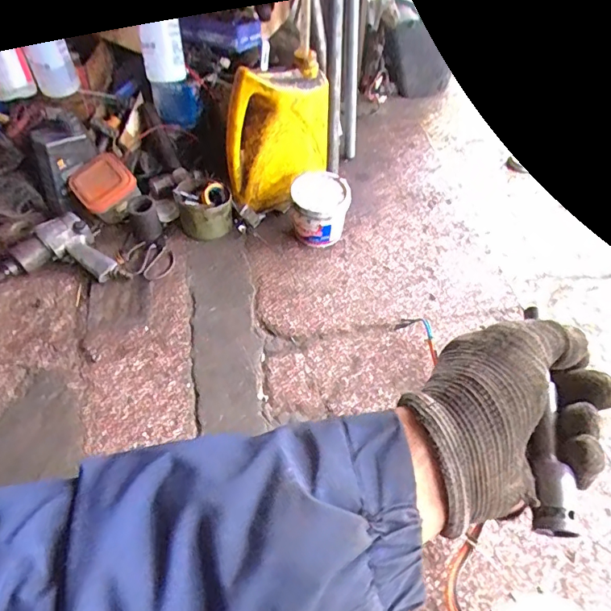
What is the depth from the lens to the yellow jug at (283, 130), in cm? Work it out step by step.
Edges: (311, 50), (240, 206)
Physical span across the line of sight: about 36.7 cm
Apparent span = sqrt((311 - 240)^2 + (206 - 50)^2) = 171 px
Focal length: about 480 px
Distance = focal length * physical span / apparent span = 480 * 36.7 / 171 = 103.0 cm
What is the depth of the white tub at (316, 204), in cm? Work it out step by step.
Edges: (319, 170), (319, 247)
Physical span across the line of sight: about 16.6 cm
Apparent span = 247 - 170 = 77 px
Distance = focal length * physical span / apparent span = 480 * 16.6 / 77 = 103.5 cm
